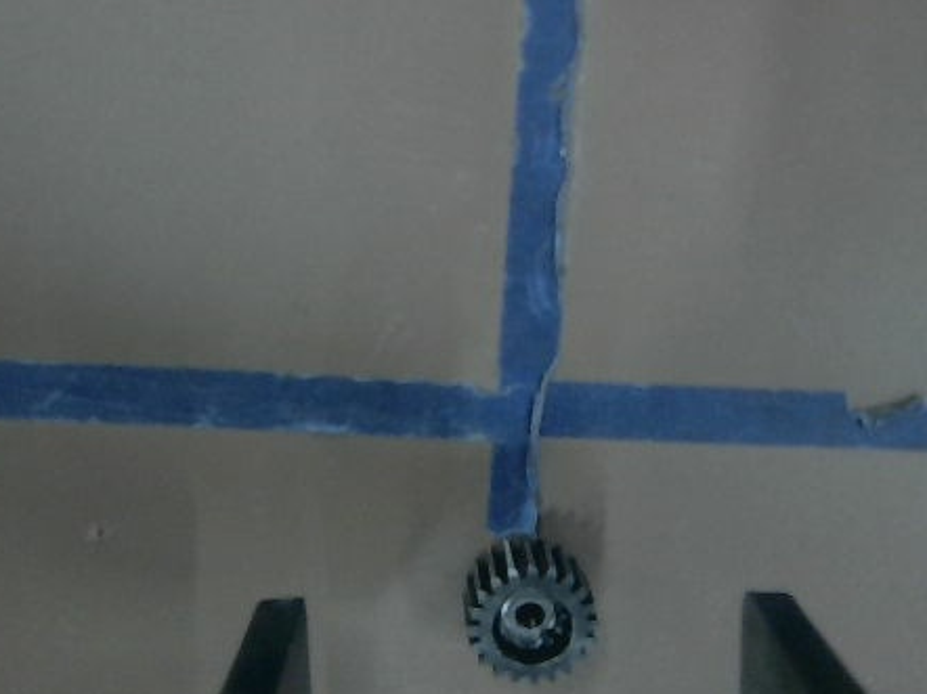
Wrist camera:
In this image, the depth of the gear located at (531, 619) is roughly 16.6 centimetres.
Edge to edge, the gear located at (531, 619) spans 2.2 centimetres.
